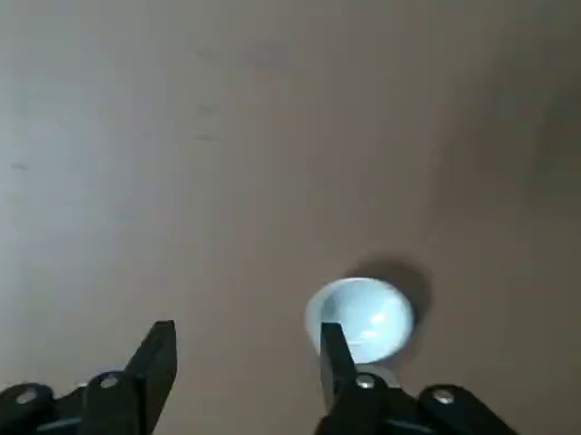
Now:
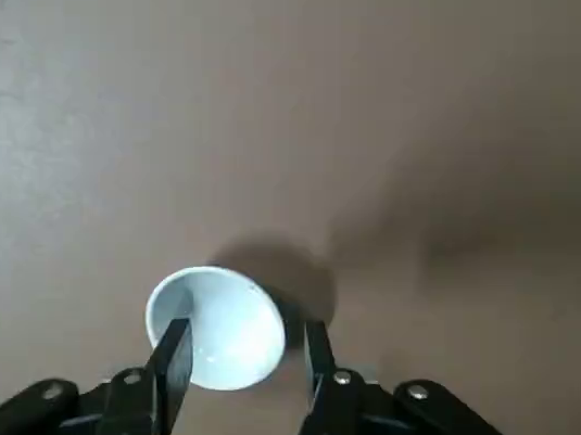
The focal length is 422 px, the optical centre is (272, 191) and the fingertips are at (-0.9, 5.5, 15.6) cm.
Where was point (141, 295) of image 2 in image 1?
[299, 303]
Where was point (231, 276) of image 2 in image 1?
[377, 280]
